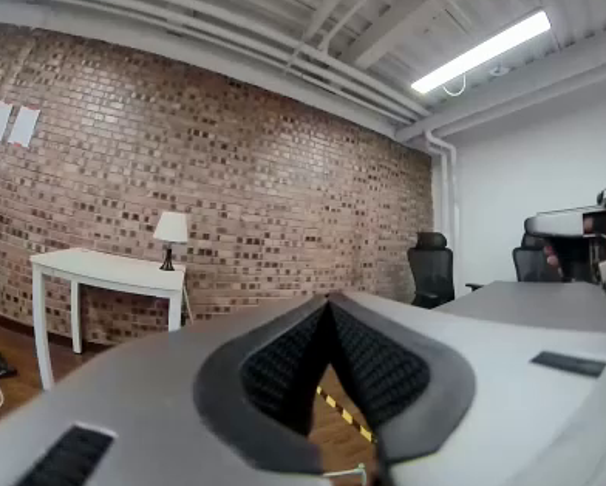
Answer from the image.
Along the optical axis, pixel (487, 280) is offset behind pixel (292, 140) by thirty-three centimetres.
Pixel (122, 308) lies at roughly one hundred forty-three centimetres from the camera.
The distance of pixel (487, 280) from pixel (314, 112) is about two hundred sixty-one centimetres.
